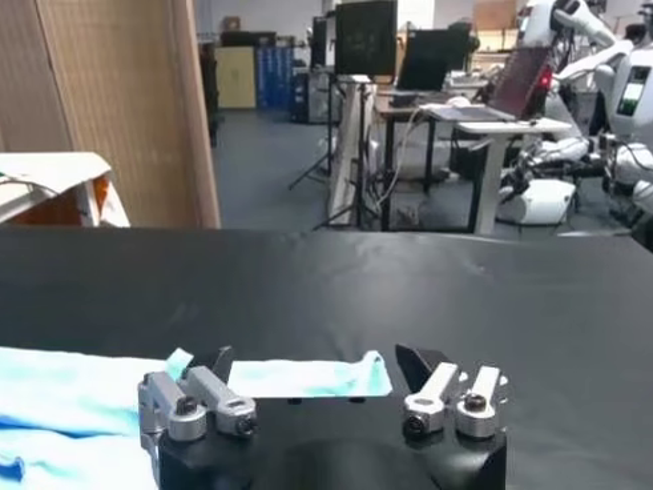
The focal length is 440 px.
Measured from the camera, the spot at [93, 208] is 1.3m away.
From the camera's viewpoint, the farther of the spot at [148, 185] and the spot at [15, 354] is the spot at [148, 185].
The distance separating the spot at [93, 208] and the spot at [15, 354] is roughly 1.0m.
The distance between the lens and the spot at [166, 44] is 1.8m.
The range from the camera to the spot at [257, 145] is 4.9m.
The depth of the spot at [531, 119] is 1.6m.
